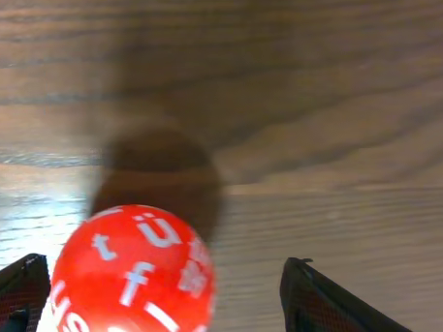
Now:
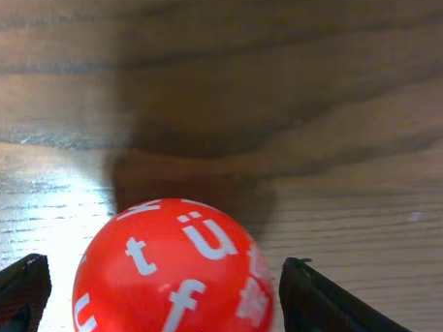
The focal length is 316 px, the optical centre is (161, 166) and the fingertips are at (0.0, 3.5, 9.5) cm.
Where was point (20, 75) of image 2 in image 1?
[4, 106]
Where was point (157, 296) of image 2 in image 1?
[116, 276]
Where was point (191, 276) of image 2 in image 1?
[143, 259]
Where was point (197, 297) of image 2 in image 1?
[147, 275]
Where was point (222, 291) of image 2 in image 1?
[167, 270]
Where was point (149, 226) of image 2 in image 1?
[112, 225]
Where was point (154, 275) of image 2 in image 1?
[114, 260]
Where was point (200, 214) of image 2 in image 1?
[152, 214]
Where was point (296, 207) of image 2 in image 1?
[240, 211]
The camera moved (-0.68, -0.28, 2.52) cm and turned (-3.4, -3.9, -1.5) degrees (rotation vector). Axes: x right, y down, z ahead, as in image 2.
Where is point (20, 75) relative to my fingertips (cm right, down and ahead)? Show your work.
Same point in image 1: (4, 106)
Lens distortion: small
Without the rotation = (4, 106) rotated by (3.4, 3.9, 1.5) degrees = (30, 85)
Disparity in x = 30 - 20 = 10 px
Pixels from centre = 30 - 161 = -131 px
Depth = (focal length * move right - pixels from centre * move ahead) / disparity = (316 * (-0.68) - (-131) * 2.52) / 10 = (-214.88 - (-330.12)) / 10 = 115.24 / 10 = 11.5 cm
Right of the camera = (x - centre x) * depth / focal length = (20 - 161) * 11.5 / 316 = -5.1 cm
Down from the camera = (y - centre y) * depth / focal length = (75 - 166) * 11.5 / 316 = -3.3 cm
From the fingertips = (right, down, depth) - fingertips = (-5.1, -3.3, 11.5) - (0.0, 3.5, 9.5) = (-5.1, -6.8, 2.0) cm
If I closed now, would that point be between the fingertips? no
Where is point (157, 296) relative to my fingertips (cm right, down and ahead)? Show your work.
Same point in image 1: (116, 276)
Lens distortion: small
Without the rotation = (116, 276) rotated by (3.4, 3.9, 1.5) degrees = (136, 254)
Disparity in y = 254 - 296 = -42 px
Pixels from centre = 254 - 166 = 88 px
Depth = (focal length * move down - pixels from centre * move ahead) / disparity = (316 * (-0.28) - 88 * 2.52) / (-42) = (-88.48 - 221.76) / (-42) = -310.24 / (-42) = 7.4 cm
Right of the camera = (x - centre x) * depth / focal length = (157 - 161) * 7.4 / 316 = -0.1 cm
Down from the camera = (y - centre y) * depth / focal length = (296 - 166) * 7.4 / 316 = 3.0 cm
From the fingertips = (right, down, depth) - fingertips = (-0.1, 3.0, 7.4) - (0.0, 3.5, 9.5) = (-0.1, -0.5, -2.1) cm
If I closed now, would that point be between the fingertips? maybe
